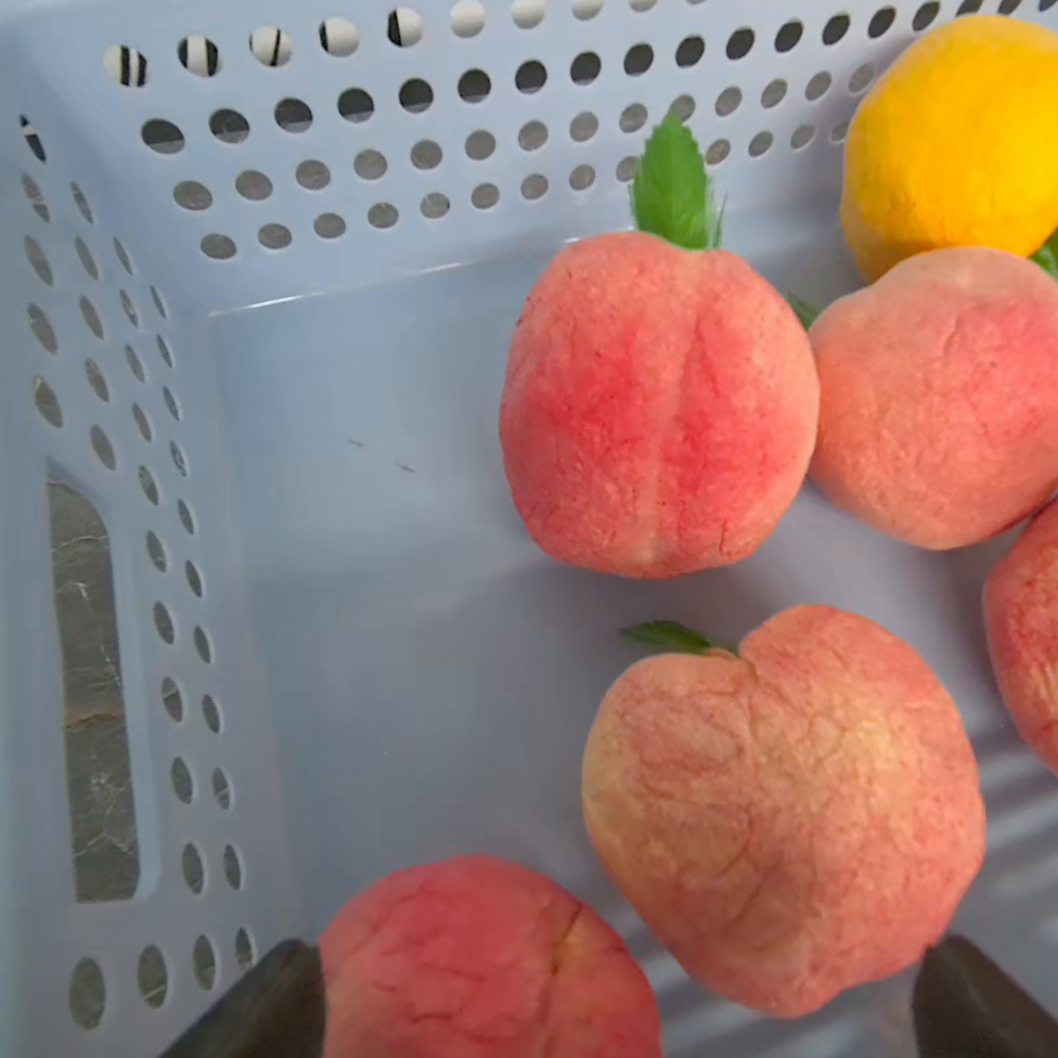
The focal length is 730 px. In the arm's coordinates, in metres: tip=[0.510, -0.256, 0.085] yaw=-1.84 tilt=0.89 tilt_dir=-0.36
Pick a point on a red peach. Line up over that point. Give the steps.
Red peach: at (482, 1026)
Where the gripper would land: (600, 956)
Gap right in the image ≈ -0.018 m
Gap up in the image ≈ -0.008 m
Image right, in the arm's axes = (cos(yaw), sin(yaw)) = (cos(-1.84), sin(-1.84)) = (-0.266, -0.964)
Image up, in the arm's axes = (-sin(yaw), cos(yaw)) = (0.964, -0.266)
Move = gap right × image right + gap up × image up = -0.018 × (-0.266, -0.964) + (-0.008) × (0.964, -0.266) = (-0.003, 0.019) m
New position = tip + move = (0.510, -0.256) + (-0.003, 0.019) = (0.507, -0.237) m
Length of the move = √((-0.003)² + 0.019²) = 0.019 m
Lined up before the move (within 0.02 m)? 0.019 < 0.02, so yes
